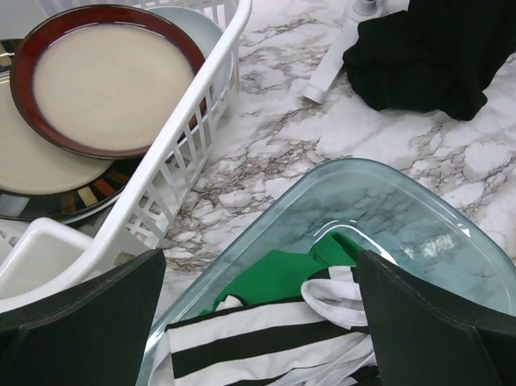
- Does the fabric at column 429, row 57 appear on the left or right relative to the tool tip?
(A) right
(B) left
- (A) right
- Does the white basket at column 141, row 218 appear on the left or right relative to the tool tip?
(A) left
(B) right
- (A) left
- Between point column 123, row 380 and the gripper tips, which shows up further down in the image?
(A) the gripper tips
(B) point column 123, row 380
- (B) point column 123, row 380
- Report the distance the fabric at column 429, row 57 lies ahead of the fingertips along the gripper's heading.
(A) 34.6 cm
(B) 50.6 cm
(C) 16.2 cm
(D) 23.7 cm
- (A) 34.6 cm
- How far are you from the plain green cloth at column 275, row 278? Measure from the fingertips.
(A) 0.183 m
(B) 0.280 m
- (A) 0.183 m
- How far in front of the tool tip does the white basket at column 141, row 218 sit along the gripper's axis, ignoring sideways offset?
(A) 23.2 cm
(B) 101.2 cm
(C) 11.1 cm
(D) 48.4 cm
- (C) 11.1 cm
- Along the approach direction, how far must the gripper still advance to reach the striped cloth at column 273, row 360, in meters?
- 0.006 m
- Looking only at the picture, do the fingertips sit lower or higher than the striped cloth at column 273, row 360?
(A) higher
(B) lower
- (A) higher
